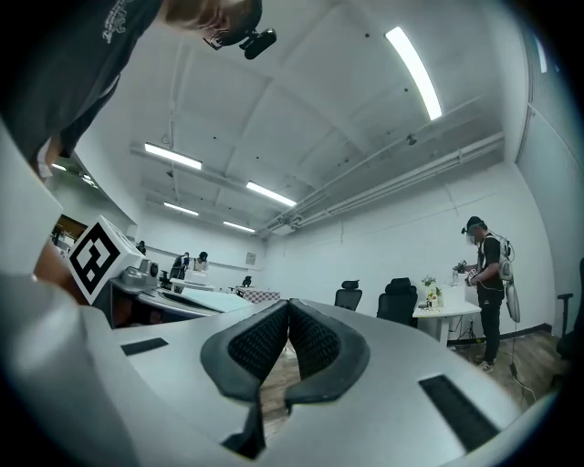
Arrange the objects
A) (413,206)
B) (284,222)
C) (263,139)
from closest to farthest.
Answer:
(413,206)
(263,139)
(284,222)

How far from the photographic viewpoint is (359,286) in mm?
2538

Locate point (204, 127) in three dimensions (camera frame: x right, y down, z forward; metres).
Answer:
(-1.724, -2.108, 2.119)

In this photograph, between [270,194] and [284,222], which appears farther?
[284,222]

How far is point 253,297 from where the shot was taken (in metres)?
3.110

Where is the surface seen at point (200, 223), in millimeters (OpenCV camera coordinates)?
(-3677, -350, 5047)

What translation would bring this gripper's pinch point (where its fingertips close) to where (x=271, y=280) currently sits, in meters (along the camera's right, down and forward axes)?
(-0.763, 1.943, 5.301)

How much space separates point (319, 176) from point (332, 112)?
158.9 centimetres

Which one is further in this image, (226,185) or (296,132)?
(226,185)

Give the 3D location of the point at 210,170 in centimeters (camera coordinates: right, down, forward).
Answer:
(-212.2, -163.3, 318.4)

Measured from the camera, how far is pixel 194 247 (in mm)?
4756

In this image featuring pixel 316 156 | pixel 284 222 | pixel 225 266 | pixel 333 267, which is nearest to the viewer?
pixel 316 156

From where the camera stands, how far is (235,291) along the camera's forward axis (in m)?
3.949

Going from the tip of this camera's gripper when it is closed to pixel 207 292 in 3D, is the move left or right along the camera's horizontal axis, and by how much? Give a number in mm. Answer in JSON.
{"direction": "left", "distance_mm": 1191}

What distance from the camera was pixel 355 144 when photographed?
95.39 inches

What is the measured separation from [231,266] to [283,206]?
340.7 centimetres

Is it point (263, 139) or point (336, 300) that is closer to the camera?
point (336, 300)

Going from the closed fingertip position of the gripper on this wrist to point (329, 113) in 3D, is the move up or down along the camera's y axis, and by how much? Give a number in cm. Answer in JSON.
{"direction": "up", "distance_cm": 212.9}

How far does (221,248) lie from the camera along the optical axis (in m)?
5.357

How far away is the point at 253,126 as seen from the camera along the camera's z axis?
2.154 meters

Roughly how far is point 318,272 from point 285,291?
63.58 inches

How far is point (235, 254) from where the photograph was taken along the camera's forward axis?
564.9 centimetres

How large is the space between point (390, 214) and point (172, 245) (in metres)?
6.774

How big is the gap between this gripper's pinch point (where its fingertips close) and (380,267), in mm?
2872

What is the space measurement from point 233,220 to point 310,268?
3315mm

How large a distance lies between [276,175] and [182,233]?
4284 mm

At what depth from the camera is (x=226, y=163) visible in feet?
9.980
